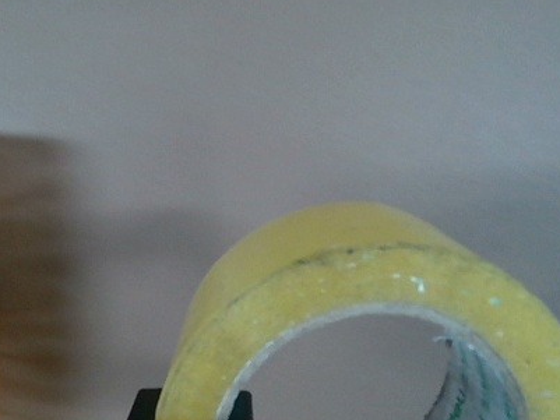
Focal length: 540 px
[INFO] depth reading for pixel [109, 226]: 0.318m
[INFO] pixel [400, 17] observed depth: 0.327m
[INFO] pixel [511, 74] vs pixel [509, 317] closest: pixel [509, 317]
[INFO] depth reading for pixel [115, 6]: 0.311m
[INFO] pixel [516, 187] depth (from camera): 0.341m
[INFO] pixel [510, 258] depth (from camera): 0.344m
